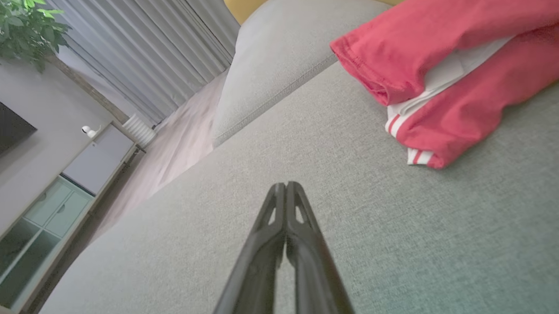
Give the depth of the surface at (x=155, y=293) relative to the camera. 0.26 meters.
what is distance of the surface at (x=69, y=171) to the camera 2.17 meters.
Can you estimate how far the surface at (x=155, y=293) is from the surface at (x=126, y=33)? 4.04 meters.
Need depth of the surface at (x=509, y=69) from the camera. 0.16 meters.
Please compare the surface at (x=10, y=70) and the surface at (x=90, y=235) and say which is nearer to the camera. The surface at (x=90, y=235).
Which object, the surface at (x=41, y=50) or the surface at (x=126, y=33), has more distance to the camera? The surface at (x=126, y=33).
